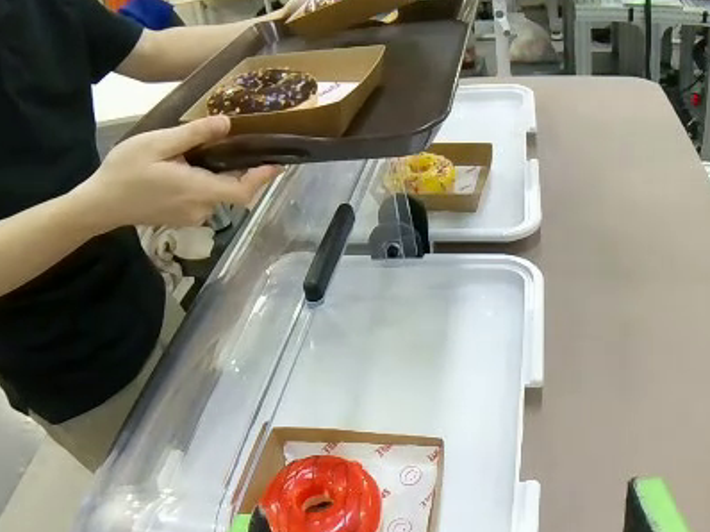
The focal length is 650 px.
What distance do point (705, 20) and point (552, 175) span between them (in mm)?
1829

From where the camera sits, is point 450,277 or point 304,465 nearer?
point 304,465

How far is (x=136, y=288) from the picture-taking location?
81.3cm

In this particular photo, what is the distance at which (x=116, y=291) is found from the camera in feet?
2.511

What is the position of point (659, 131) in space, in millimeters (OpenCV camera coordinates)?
(457, -212, 896)

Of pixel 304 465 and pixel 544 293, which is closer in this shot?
pixel 304 465

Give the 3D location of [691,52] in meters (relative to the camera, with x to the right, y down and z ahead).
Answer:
(1.466, -0.975, 2.500)

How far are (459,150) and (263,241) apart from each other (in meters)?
0.463

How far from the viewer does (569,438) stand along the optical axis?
0.494m

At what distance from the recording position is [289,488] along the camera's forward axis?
17.83 inches

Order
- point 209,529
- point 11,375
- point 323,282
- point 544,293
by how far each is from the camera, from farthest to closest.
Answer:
1. point 11,375
2. point 544,293
3. point 323,282
4. point 209,529

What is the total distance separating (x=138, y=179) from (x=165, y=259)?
136.5 cm

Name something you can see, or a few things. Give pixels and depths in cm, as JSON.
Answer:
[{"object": "red donut", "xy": [320, 509], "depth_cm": 44.2}]

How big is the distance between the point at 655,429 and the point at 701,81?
2714mm

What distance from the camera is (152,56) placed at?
0.784 metres

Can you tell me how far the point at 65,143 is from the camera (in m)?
0.648

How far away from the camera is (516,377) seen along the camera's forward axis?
546 mm

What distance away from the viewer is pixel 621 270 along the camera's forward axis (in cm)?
65.2
